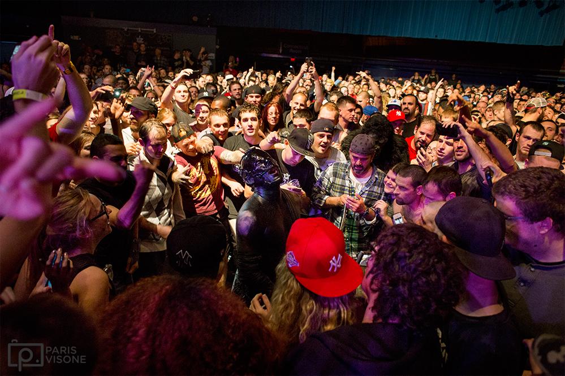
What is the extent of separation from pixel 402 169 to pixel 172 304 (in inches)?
77.8

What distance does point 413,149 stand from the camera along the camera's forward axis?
426 cm

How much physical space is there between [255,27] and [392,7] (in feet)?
20.2

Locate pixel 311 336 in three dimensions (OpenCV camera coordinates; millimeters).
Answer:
(97, 502, 1200)

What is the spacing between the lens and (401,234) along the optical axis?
51.5 inches

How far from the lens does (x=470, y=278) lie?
1472 mm

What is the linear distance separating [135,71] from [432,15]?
12.6 metres

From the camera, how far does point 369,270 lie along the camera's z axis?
1.35 meters

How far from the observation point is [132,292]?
1.07 m

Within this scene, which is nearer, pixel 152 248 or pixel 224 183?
pixel 152 248

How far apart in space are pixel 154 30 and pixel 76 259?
47.6 ft

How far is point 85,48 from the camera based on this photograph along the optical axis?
12.3m

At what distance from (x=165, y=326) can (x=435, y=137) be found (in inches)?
152

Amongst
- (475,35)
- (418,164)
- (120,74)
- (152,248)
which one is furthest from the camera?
(475,35)

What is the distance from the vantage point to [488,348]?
1.29 metres

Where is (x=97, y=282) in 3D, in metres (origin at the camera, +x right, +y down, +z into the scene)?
(-0.81, 0.41, 1.56)

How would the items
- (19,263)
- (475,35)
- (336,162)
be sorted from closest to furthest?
1. (19,263)
2. (336,162)
3. (475,35)

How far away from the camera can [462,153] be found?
3.14 m

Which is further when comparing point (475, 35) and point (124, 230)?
point (475, 35)

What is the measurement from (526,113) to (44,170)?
7213mm

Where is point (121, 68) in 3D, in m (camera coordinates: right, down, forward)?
(-5.61, -4.20, 12.45)

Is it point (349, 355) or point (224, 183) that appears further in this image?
point (224, 183)

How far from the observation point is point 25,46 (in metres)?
1.11
